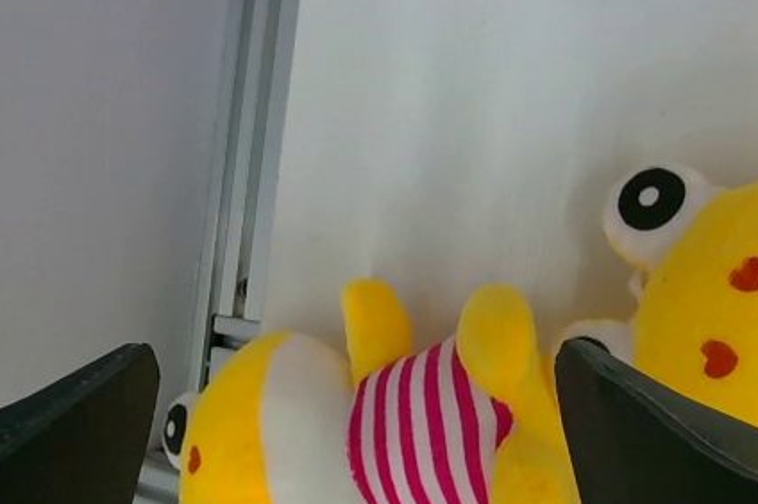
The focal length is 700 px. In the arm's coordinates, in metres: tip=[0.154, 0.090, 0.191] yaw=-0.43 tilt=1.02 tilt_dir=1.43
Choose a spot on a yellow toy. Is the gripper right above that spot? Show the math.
Yellow toy: at (333, 470)
Where the gripper would land: (493, 348)
Gap right in the image ≈ -0.065 m
Gap up in the image ≈ -0.048 m
Image right, in the arm's axes = (cos(yaw), sin(yaw)) = (cos(-0.43), sin(-0.43)) = (0.909, -0.417)
Image up, in the arm's axes = (-sin(yaw), cos(yaw)) = (0.417, 0.909)
Move = gap right · image right + gap up · image up = -0.065 · (0.909, -0.417) + (-0.048) · (0.417, 0.909) = (-0.079, -0.017) m
New position = tip + move = (0.154, 0.090) + (-0.079, -0.017) = (0.075, 0.073) m
Distance to move = √((-0.079)² + (-0.017)²) = 0.081 m
Lined up (within 0.02 m)? 0.081 ≥ 0.02, so no
